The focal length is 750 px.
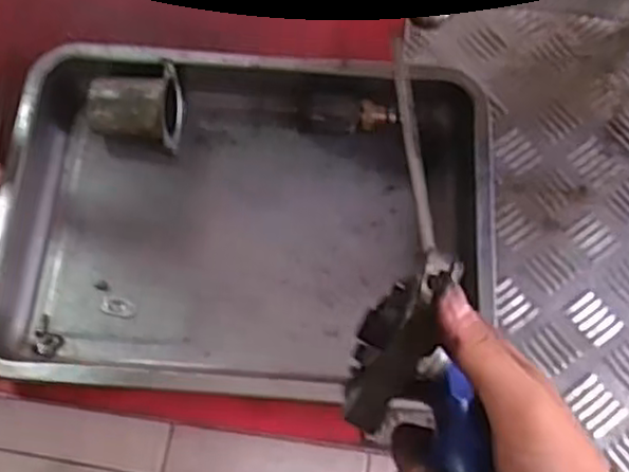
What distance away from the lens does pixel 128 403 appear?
0.58 metres

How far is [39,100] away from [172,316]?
8.57 inches

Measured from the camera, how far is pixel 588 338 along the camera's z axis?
1.991 feet

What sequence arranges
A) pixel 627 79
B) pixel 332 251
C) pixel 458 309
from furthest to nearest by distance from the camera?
pixel 627 79, pixel 332 251, pixel 458 309

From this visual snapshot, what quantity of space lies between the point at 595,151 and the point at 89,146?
0.45m

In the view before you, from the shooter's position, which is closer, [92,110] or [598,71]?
[92,110]

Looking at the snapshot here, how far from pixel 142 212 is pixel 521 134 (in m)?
0.34

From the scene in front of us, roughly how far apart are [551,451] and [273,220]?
38.3 centimetres

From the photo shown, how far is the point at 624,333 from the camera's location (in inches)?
23.93

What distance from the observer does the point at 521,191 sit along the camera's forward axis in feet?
2.16

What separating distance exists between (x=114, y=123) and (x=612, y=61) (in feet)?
1.50

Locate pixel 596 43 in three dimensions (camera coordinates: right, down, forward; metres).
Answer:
(0.265, -0.180, 0.713)

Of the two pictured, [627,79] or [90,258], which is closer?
[90,258]

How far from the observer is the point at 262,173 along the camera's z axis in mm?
633

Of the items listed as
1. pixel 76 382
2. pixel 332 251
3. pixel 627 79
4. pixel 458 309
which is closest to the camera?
pixel 458 309

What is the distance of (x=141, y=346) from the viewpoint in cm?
59.3

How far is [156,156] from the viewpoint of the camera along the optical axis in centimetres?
65.3

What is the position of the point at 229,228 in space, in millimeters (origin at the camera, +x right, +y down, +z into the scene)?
(-71, -7, 625)

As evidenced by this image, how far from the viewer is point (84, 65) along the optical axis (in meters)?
0.67

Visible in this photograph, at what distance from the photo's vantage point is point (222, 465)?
0.73m

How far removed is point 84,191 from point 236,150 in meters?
0.14

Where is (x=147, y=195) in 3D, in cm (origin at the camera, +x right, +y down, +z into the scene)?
(-14.5, -3.5, 64.1)

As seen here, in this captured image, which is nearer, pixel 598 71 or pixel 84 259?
pixel 84 259
